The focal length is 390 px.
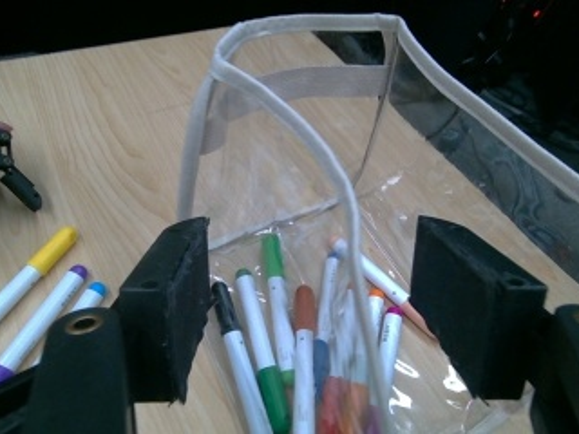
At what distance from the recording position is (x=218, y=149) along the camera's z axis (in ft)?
0.788

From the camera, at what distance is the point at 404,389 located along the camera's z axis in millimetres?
320

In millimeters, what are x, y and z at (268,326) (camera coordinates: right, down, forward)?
(-18, 92, 328)

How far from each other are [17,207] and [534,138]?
188.5 centimetres

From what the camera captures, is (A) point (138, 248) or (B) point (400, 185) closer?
(A) point (138, 248)

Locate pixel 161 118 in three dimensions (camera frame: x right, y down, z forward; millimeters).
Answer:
(-151, -117, 460)

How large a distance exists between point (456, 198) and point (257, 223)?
241 millimetres

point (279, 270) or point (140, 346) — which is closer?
point (140, 346)

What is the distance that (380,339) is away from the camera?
1.095 feet

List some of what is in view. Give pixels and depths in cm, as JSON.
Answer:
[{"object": "markers", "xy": [304, 333], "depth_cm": 31.3}]

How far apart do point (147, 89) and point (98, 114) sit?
0.072 meters

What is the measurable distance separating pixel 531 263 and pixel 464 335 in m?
0.413

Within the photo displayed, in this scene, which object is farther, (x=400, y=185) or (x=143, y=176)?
(x=400, y=185)

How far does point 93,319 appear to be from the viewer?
0.210 feet

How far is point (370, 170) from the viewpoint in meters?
0.465

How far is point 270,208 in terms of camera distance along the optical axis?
0.403 meters

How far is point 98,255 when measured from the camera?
341mm

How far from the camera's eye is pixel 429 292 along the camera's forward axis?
0.091 metres
